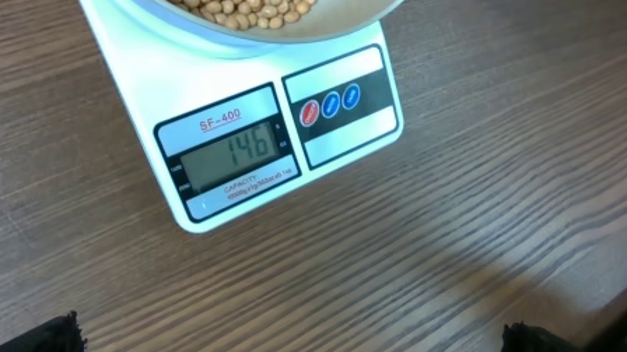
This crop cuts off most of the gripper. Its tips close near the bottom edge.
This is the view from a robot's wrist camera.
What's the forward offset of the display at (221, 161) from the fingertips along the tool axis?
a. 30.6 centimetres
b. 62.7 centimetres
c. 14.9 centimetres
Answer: c. 14.9 centimetres
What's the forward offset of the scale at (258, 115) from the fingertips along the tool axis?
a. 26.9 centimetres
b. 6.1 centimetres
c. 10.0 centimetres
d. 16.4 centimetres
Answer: d. 16.4 centimetres
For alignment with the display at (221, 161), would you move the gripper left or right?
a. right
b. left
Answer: b. left
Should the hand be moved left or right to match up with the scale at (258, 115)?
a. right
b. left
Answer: b. left
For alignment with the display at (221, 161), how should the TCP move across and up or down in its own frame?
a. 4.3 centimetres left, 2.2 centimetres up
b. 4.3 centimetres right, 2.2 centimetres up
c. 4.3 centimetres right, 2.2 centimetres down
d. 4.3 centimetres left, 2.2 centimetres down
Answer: d. 4.3 centimetres left, 2.2 centimetres down
